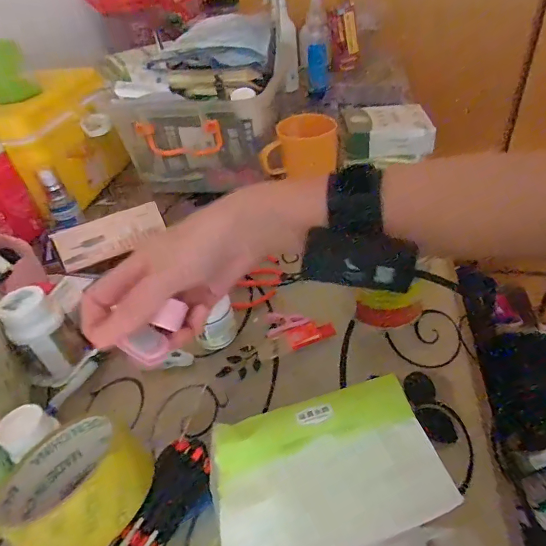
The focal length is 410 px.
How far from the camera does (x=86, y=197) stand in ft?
2.156

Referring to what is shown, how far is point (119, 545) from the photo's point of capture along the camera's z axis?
0.267 metres

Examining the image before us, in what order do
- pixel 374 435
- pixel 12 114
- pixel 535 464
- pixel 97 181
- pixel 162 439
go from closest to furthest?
pixel 374 435 → pixel 162 439 → pixel 12 114 → pixel 97 181 → pixel 535 464

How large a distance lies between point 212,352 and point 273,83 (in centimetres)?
42.0

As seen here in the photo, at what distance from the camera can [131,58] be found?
785mm

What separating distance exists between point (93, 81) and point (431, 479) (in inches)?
26.81

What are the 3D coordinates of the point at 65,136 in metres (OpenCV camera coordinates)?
(-0.299, -0.198, 0.615)

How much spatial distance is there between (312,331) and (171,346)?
15.6 cm

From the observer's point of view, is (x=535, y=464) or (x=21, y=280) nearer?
(x=21, y=280)

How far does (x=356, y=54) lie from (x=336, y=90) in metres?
0.100

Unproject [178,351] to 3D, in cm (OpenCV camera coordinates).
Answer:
(-9.3, 7.8, 41.3)

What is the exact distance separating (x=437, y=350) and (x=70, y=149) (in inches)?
22.67

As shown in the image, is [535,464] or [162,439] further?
[535,464]

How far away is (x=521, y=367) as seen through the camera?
2.669 ft

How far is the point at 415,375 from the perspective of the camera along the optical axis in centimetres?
37.3

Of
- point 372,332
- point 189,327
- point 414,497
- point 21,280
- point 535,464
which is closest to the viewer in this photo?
point 414,497

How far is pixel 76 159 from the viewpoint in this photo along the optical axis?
25.05 inches

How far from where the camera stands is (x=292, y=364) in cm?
39.4

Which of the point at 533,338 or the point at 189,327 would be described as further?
the point at 533,338

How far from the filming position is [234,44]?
592 millimetres

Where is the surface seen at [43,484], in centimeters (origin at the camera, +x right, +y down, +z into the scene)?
(-16.1, 14.9, 30.1)

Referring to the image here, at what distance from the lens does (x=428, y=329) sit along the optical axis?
404mm

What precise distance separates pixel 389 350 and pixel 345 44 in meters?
0.854
